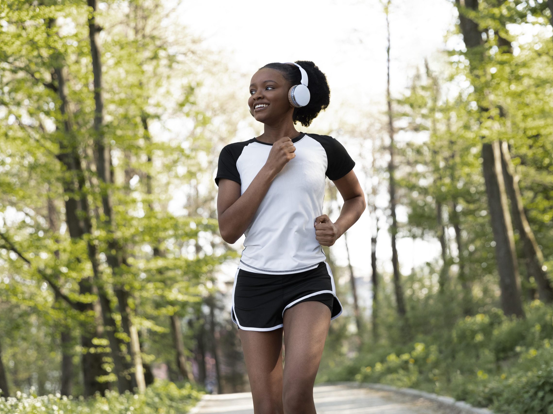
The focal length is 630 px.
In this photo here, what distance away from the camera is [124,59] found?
33.1ft

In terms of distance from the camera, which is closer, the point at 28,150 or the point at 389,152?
the point at 28,150

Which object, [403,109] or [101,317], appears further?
[403,109]

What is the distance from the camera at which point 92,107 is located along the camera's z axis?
10.7 metres

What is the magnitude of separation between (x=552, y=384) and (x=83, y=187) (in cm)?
741

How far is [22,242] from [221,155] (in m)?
8.81

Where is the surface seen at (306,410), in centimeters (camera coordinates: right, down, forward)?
(12, 81, 249)

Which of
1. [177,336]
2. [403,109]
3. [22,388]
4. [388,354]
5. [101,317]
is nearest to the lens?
[101,317]

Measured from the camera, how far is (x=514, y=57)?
11099mm

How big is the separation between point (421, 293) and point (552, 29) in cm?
782

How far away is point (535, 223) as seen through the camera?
769 inches

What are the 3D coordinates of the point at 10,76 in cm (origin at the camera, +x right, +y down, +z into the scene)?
(-473, -232, 1114)

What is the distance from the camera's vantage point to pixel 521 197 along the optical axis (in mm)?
18415

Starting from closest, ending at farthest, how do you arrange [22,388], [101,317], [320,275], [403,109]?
[320,275] < [101,317] < [403,109] < [22,388]

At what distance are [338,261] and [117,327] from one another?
2233cm

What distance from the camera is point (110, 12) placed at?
40.7 ft

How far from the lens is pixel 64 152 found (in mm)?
10137

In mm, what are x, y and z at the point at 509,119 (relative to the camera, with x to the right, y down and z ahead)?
(5414, -2045, 14592)

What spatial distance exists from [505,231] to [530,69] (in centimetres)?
323

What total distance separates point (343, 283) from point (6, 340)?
24.5 metres

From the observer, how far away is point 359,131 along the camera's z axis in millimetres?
25754

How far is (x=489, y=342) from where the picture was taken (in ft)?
35.8
